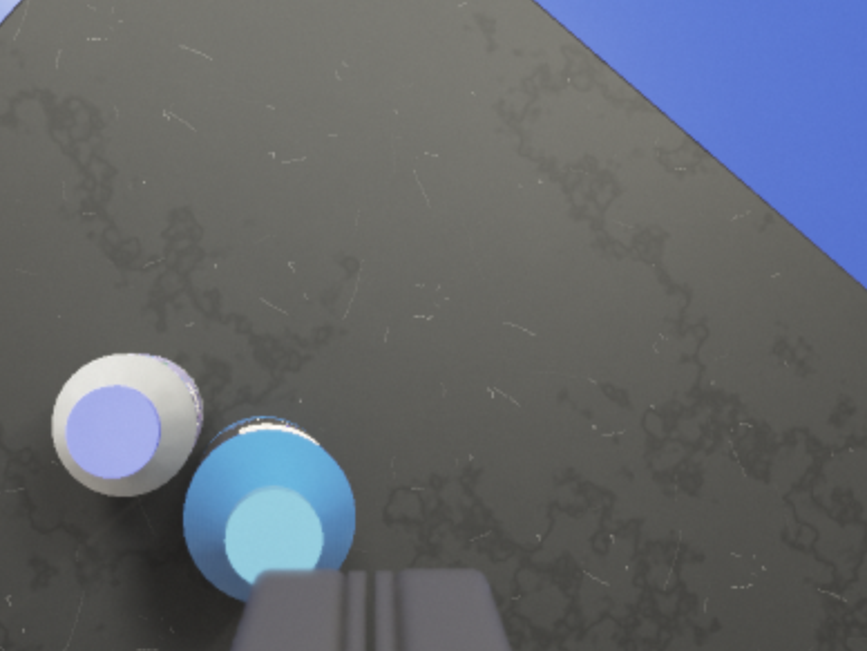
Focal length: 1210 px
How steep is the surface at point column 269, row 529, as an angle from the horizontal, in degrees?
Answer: 0
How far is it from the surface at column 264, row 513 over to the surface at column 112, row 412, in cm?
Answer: 6.4
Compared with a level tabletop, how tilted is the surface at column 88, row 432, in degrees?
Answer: 0
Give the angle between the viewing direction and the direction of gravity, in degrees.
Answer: 9
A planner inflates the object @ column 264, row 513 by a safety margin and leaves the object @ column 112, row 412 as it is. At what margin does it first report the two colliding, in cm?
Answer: 0.5
